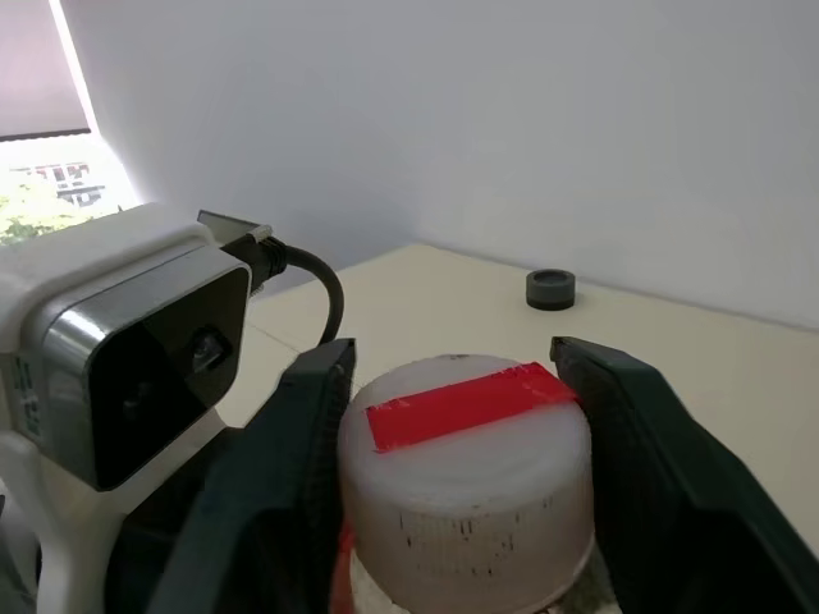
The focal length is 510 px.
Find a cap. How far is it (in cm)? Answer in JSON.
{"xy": [467, 491], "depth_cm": 6.8}
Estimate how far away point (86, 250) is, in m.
0.085
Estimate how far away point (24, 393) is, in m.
0.081
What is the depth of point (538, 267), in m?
0.713
